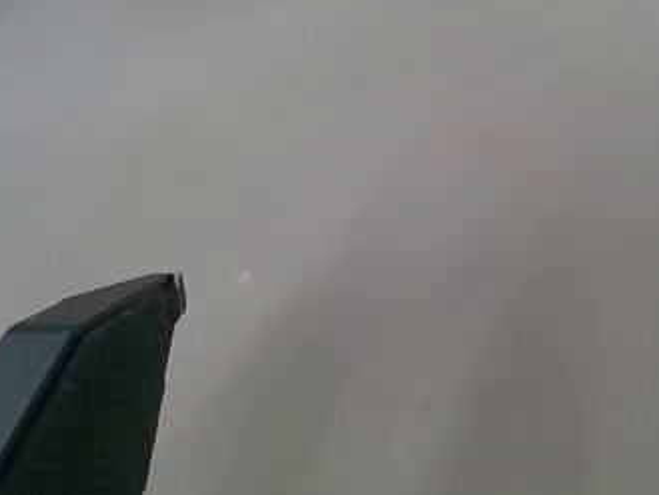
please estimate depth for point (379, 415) 150 mm.
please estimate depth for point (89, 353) 76 mm.
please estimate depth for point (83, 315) 81 mm.
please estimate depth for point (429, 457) 142 mm.
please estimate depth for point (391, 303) 173 mm.
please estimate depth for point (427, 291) 175 mm.
